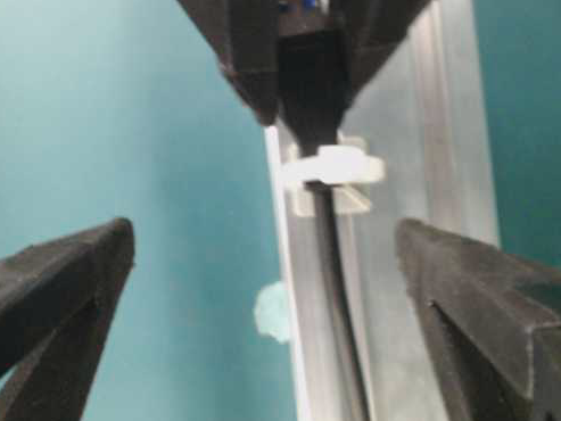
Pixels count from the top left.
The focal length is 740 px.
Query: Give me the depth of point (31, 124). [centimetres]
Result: 23 centimetres
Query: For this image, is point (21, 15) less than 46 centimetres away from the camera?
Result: Yes
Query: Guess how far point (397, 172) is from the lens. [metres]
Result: 0.22 metres
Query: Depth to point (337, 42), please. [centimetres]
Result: 16 centimetres
